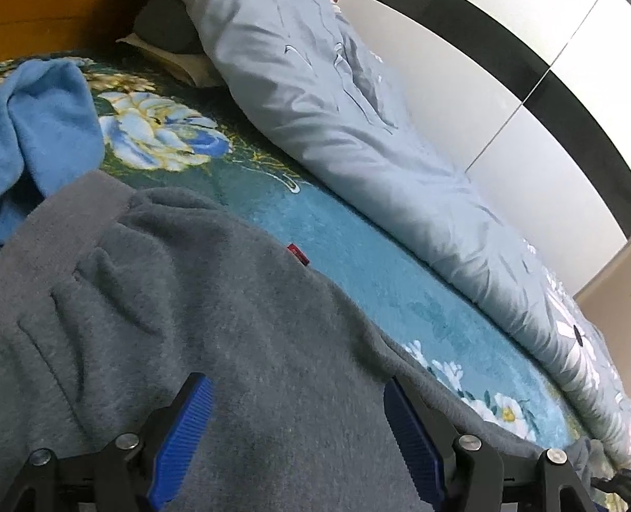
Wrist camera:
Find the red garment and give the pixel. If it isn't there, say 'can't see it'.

can't see it

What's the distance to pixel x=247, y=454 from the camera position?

126 millimeters

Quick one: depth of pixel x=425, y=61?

1292 millimeters

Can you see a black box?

no

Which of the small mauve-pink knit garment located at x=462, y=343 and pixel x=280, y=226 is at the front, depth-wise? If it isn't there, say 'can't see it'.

can't see it

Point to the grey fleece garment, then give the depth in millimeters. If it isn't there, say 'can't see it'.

x=185, y=317, 149 millimeters

